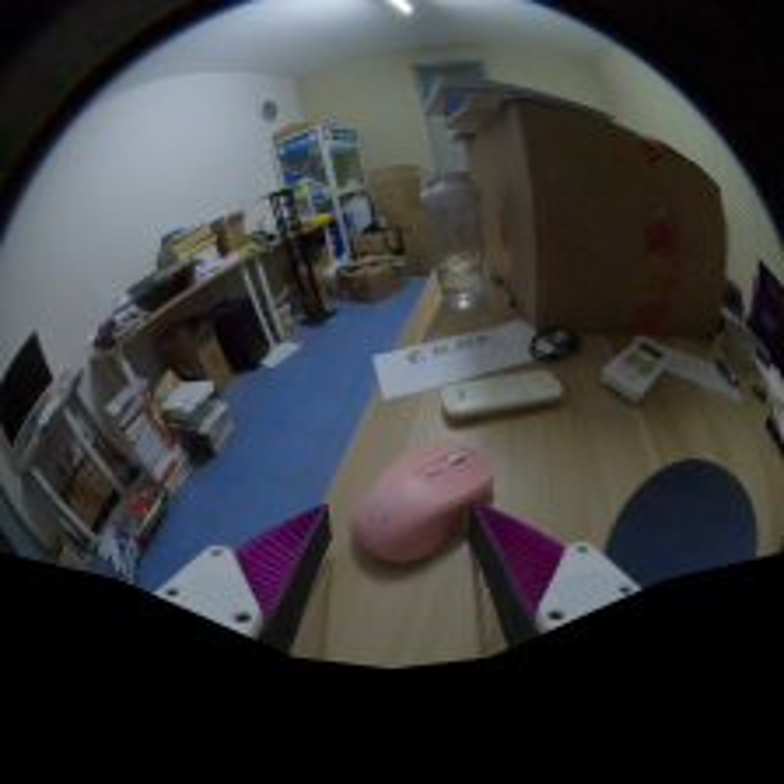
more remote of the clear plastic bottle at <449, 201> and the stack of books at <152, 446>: stack of books
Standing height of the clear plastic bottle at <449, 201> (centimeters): 20.2
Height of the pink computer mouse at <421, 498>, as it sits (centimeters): 4.4
